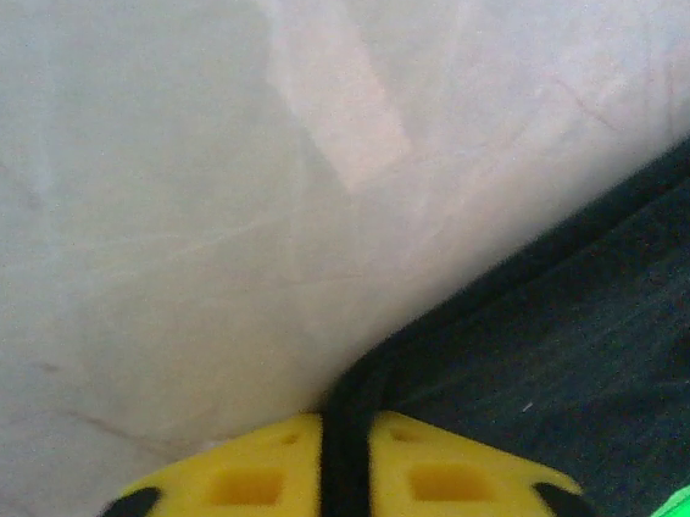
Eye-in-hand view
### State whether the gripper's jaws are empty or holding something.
Holding something

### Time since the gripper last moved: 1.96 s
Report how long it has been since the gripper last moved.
1.96 s

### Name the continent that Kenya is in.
Africa

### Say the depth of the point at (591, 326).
Approx. 10.9cm.

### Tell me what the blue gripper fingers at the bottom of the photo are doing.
The gripper fingers are yellow, not blue, and they have dark cloth between them.

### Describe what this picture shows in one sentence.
A close-up view of a yellow two-fingered gripper pinching dark fabric against a pale, scuffed surface, with a bit of bright green in the bottom right corner.

